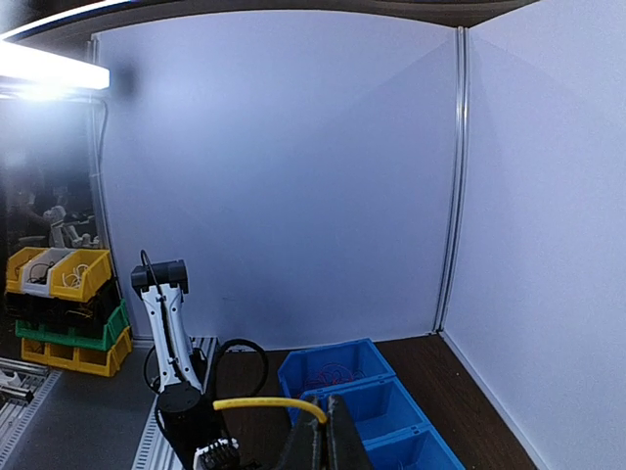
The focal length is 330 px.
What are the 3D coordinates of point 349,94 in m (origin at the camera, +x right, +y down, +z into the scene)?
(0.082, -0.354, 0.800)

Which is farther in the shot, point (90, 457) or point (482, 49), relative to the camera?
point (482, 49)

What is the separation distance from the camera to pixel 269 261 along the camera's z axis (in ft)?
2.987

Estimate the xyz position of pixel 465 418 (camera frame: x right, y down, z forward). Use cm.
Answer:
(34.7, 43.7, 64.6)

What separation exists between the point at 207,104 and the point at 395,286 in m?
0.742

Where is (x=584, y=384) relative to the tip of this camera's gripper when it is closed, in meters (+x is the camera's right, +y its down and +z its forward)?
(0.495, 0.227, 0.341)

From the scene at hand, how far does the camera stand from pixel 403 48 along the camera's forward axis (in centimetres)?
77.4

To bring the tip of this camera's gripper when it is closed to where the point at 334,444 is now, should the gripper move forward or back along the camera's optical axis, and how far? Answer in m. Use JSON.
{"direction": "back", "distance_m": 0.026}

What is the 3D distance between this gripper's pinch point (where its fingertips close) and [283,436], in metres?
0.663

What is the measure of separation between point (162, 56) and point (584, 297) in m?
1.075

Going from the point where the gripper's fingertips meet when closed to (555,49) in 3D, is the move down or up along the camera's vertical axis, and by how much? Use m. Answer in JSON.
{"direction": "up", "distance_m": 0.417}

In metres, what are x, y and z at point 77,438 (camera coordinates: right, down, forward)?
(-0.549, 0.469, 0.519)

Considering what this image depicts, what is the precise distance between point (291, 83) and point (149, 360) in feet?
2.799

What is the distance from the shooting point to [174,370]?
1.367ft

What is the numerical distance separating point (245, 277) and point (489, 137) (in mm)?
759

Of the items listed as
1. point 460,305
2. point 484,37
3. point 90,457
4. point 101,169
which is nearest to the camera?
point 90,457

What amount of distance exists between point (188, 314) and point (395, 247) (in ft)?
2.133

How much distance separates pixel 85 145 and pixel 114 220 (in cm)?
23.6

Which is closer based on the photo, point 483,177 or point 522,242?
point 522,242

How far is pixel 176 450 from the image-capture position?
330mm

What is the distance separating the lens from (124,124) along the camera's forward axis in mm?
740

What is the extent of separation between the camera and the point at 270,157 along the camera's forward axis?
82.4cm

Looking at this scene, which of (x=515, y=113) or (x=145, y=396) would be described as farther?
(x=145, y=396)

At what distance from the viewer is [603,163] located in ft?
1.356

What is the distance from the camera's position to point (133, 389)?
2.320 feet

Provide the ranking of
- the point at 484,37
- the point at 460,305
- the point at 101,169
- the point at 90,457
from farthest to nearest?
the point at 460,305 → the point at 101,169 → the point at 484,37 → the point at 90,457

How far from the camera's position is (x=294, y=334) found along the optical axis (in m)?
0.995
